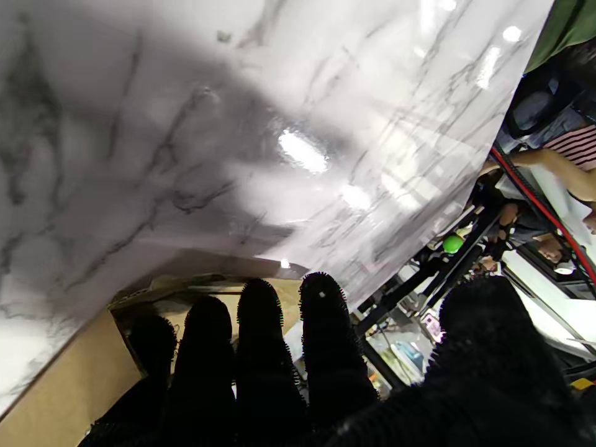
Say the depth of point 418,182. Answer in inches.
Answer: 12.1 in or so.
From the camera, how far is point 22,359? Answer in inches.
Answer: About 4.3 in.
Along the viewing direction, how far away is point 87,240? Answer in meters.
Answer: The camera is 0.092 m from point 87,240.
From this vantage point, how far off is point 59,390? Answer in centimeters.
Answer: Estimated at 10.8 cm.
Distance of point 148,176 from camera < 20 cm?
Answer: yes
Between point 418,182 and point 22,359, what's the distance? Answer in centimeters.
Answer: Straight line: 29.4 cm.
